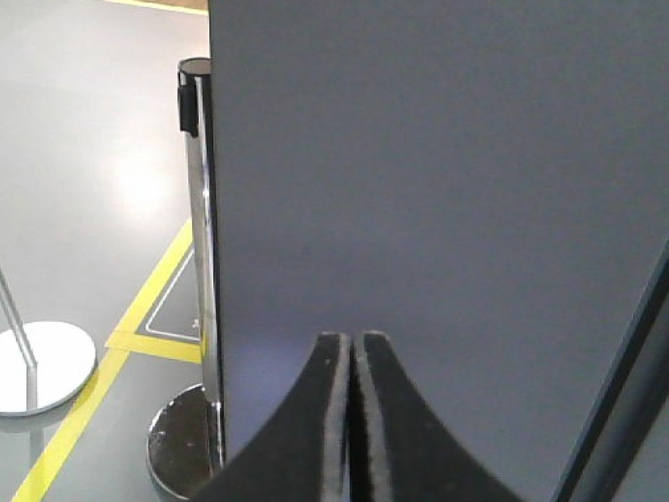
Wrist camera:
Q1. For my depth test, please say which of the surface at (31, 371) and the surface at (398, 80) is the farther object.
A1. the surface at (31, 371)

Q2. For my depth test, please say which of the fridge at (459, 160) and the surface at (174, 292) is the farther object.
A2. the surface at (174, 292)

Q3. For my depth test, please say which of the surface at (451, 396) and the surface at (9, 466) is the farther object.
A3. the surface at (9, 466)

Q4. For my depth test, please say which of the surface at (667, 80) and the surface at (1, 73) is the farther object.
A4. the surface at (1, 73)

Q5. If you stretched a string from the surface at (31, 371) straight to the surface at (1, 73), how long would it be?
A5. approximately 1933 millimetres

